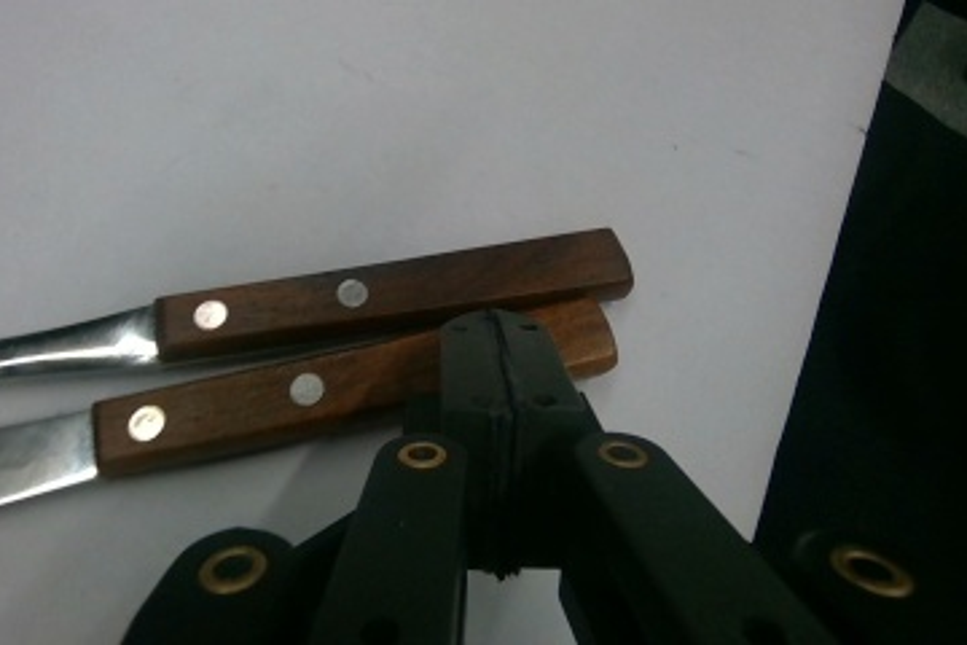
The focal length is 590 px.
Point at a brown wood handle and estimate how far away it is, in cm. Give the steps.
Location: (377, 299)
Opposite edges: (158, 333), (626, 260)
Size in the image = √((626 - 158)² + (333 - 260)²) = 474 px
Actual size ≈ 9.6 cm
Depth = focal length · actual size / size in the image = 590 · 9.6 / 474 = 11.9 cm
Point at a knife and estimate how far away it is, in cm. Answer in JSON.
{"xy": [269, 407], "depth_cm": 10.3}
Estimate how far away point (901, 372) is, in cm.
20.9
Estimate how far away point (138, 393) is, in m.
0.101
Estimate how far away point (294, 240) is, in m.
0.130
